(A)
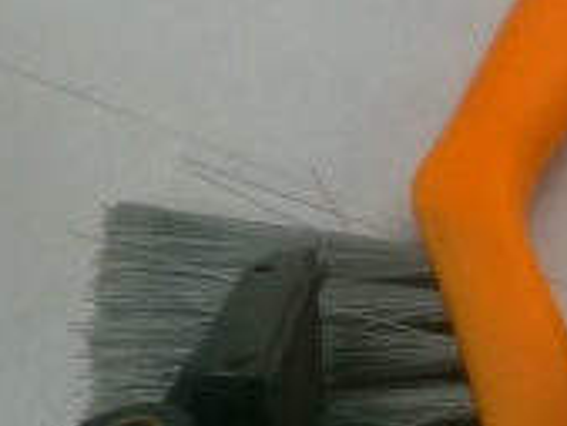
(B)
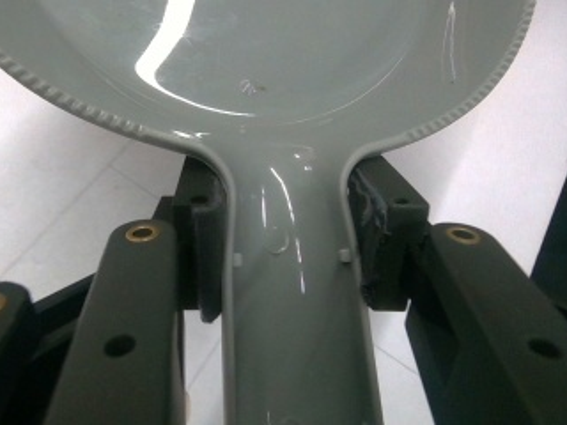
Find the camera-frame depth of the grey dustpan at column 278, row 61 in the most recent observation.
around 11.5 cm
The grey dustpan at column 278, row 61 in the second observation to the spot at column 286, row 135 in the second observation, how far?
around 2.8 cm
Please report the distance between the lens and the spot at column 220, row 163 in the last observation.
around 8.9 cm
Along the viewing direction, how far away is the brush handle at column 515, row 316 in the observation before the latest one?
around 9.4 cm
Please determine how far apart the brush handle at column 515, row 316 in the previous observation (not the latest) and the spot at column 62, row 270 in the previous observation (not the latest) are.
around 9.8 cm
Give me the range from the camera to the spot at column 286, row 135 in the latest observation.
around 10.3 cm
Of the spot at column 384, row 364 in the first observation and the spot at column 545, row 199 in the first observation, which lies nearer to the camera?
the spot at column 384, row 364 in the first observation
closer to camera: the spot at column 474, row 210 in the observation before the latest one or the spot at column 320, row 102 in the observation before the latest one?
the spot at column 474, row 210 in the observation before the latest one
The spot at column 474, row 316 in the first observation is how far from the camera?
around 9.6 cm
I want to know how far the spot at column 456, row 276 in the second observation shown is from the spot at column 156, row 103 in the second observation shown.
around 8.3 cm
